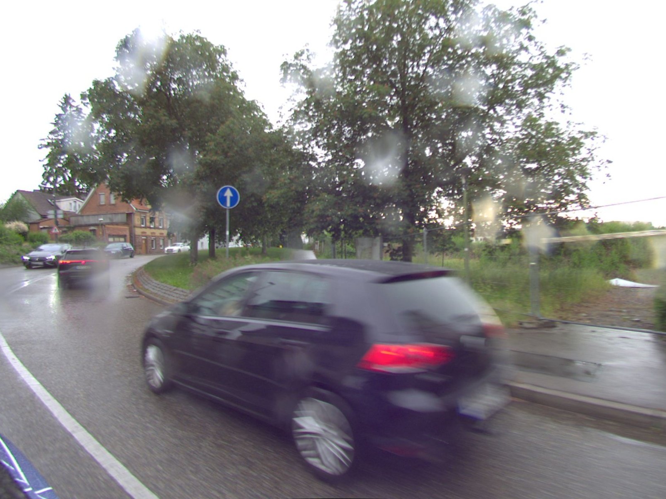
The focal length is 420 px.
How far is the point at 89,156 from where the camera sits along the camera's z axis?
20373 mm

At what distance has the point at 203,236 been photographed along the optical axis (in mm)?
19262

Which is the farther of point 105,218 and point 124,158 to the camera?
point 105,218

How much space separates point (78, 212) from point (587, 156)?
192ft

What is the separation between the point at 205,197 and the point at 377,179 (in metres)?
7.54

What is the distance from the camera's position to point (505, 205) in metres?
11.5

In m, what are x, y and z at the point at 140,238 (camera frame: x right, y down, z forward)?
(-25.08, -1.38, 54.59)

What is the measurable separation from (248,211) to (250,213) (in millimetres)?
2700

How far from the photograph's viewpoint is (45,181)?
2595 inches

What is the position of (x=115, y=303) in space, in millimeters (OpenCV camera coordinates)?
(-6625, 1612, 12768)

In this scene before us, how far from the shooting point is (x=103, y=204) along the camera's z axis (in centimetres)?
5501

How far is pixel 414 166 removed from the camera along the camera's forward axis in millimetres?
14652

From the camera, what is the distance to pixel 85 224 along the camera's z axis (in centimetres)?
5361

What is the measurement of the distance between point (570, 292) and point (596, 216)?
8.98 feet

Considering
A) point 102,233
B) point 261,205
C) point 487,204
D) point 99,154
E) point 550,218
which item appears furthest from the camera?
point 102,233

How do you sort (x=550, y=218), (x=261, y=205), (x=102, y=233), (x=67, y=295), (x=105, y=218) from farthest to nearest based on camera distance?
(x=105, y=218) > (x=102, y=233) > (x=261, y=205) > (x=67, y=295) > (x=550, y=218)

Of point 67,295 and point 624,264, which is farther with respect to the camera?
point 624,264

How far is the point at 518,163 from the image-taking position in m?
11.9

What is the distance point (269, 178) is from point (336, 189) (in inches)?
176

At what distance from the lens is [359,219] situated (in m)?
14.7

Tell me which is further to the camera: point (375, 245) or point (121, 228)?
point (121, 228)

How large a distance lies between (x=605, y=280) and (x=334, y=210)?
1207cm

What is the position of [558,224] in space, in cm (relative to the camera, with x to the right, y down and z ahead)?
(796, -86, 1449)
